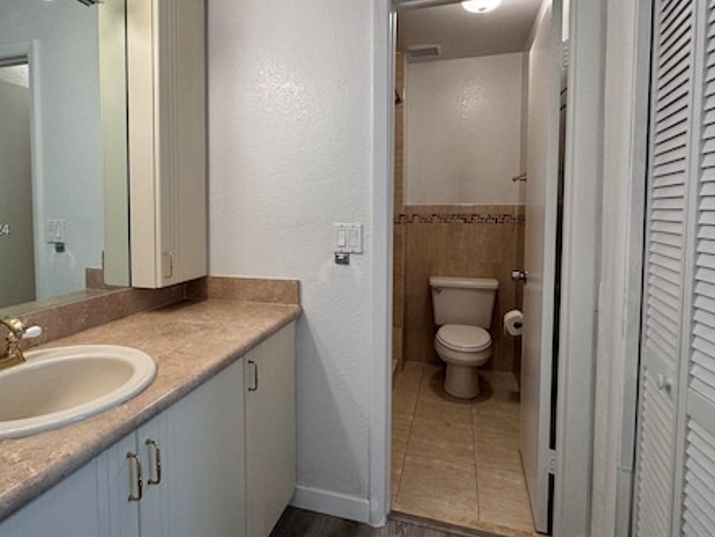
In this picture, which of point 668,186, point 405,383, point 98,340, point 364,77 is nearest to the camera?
point 668,186

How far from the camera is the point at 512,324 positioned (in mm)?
2384

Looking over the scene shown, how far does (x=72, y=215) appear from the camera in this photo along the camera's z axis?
1.28 meters

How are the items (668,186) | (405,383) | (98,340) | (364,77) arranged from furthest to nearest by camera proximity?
(405,383)
(364,77)
(98,340)
(668,186)

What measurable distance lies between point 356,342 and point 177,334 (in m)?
0.67

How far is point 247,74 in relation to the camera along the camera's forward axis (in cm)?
156

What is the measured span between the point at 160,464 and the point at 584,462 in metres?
1.34

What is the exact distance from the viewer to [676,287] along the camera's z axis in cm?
96

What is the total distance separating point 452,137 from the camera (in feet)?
10.3

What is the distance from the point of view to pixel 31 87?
1114 millimetres

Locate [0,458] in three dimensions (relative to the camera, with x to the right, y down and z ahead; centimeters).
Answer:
(-56, 30, 63)

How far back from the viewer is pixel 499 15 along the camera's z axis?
2329 mm

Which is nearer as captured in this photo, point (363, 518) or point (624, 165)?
point (624, 165)

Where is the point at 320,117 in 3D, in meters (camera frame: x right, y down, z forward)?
(-0.15, -0.58, 1.52)

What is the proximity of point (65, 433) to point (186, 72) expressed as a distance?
129 cm

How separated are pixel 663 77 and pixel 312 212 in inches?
43.2

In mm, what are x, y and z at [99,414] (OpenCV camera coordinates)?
(-491, 272, 766)

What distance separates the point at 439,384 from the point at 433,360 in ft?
1.21

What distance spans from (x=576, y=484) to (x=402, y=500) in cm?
68

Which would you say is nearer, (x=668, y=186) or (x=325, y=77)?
(x=668, y=186)

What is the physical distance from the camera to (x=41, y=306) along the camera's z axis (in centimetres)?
117

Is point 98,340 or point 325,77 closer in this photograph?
point 98,340

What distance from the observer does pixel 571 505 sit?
5.04 feet
